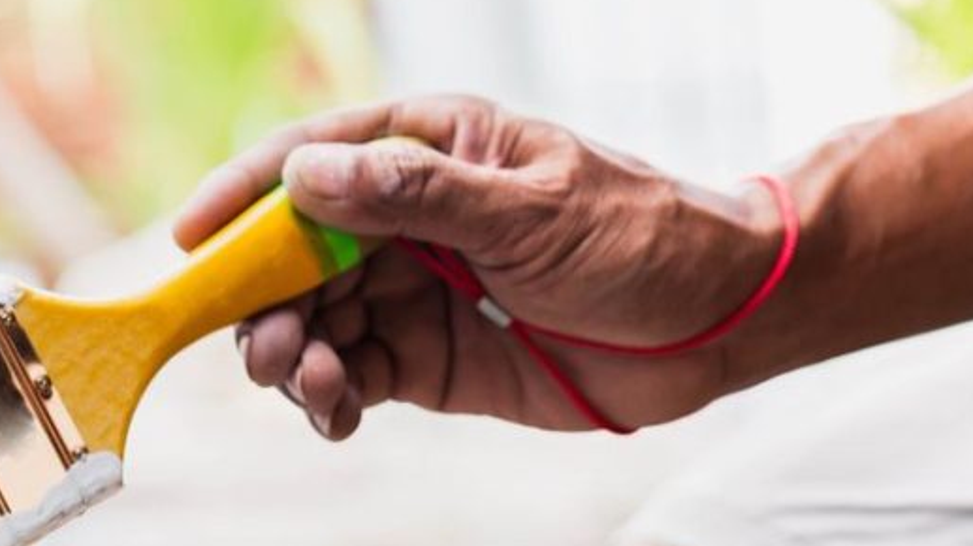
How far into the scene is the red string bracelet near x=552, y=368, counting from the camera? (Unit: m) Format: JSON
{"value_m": 0.74}

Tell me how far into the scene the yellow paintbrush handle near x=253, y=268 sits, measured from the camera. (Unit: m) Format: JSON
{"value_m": 0.67}

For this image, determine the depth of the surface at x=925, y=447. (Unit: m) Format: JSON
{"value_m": 0.77}

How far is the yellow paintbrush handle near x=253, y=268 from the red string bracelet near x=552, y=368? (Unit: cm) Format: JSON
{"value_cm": 12}

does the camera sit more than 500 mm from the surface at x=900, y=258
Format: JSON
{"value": true}

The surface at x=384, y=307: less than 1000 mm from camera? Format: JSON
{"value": true}

